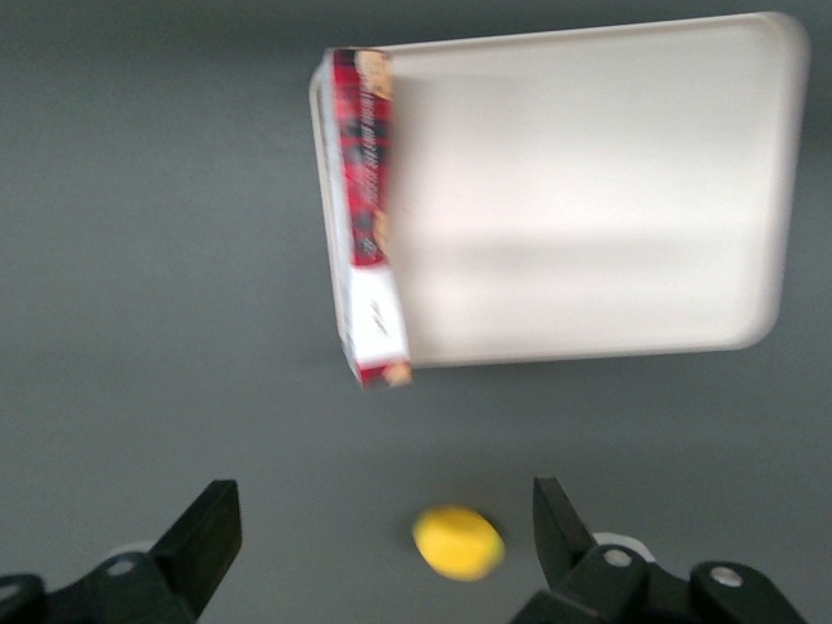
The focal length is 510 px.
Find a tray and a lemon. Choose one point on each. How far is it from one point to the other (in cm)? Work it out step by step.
Tray: pixel (585, 195), depth ≈ 41.9 cm
Lemon: pixel (458, 542), depth ≈ 48.9 cm
Difference in the image plane ≈ 33.6 cm
Depth difference = 48.9 - 41.9 = 7.0 cm
Total distance = √(difference in the image plane² + depth difference²) = √(33.6² + 7.0²) = 34.3 cm
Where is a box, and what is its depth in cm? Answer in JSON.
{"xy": [368, 215], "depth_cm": 36.3}
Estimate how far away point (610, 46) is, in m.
0.388
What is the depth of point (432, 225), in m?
0.432
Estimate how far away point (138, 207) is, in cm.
43.9
